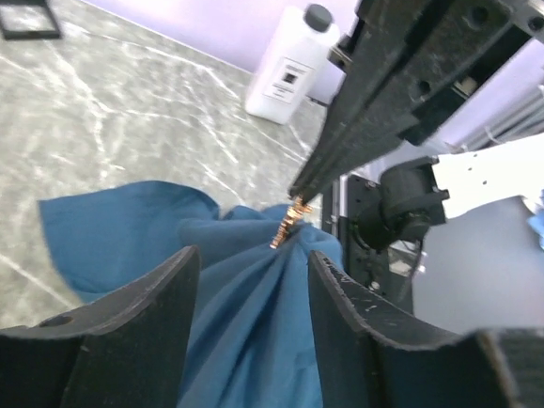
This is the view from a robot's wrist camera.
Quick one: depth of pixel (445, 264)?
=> ~0.596 m
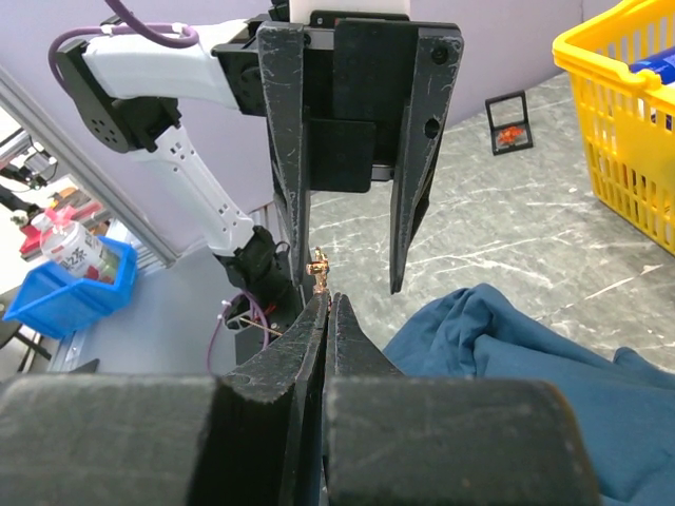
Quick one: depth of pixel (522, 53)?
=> ~0.858 m
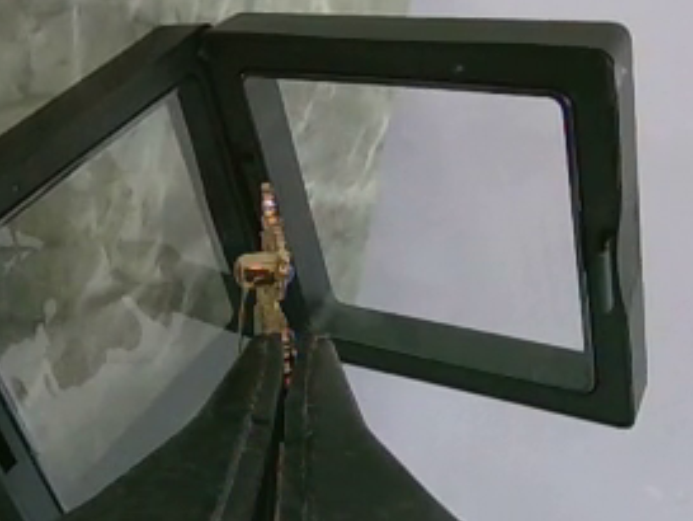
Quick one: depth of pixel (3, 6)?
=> ~0.143 m
